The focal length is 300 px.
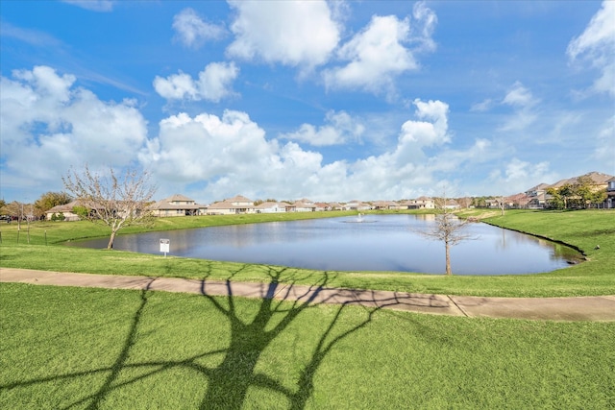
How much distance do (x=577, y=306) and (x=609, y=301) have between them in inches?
46.7

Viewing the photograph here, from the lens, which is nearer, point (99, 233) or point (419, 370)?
point (419, 370)

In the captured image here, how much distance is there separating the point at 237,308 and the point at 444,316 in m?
5.12

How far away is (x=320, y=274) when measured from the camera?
13125mm

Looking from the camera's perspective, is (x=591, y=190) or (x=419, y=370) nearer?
(x=419, y=370)

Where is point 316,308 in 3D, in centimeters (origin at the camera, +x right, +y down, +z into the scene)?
(24, 270, 782)

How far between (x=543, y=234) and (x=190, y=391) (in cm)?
5064

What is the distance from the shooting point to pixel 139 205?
30703 millimetres

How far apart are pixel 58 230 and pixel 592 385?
203ft

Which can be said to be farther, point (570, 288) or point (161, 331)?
point (570, 288)

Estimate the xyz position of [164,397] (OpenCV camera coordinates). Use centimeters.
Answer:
(-213, 286, 448)

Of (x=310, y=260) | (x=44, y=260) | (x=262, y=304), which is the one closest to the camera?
(x=262, y=304)

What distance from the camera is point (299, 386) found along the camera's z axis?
473cm

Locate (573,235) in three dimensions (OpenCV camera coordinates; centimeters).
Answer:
(3128, 362, 3538)

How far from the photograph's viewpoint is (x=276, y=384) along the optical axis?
479 cm

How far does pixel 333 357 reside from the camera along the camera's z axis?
5.46m

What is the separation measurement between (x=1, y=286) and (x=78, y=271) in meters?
2.46

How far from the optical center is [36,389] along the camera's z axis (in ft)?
15.3

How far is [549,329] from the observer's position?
6.19 meters

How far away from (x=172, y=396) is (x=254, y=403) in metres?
1.26

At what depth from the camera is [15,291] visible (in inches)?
358

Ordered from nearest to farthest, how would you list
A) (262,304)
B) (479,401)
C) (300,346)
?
(479,401) → (300,346) → (262,304)

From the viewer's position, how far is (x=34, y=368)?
5172 mm
